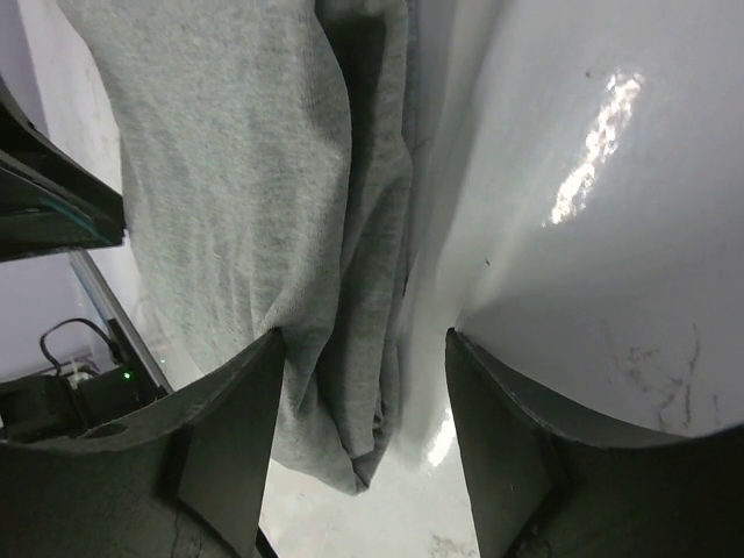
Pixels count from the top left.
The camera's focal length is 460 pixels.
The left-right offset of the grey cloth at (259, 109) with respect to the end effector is 0.029 m left.
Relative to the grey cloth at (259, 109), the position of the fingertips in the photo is lower.
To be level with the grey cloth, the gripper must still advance 0.041 m.
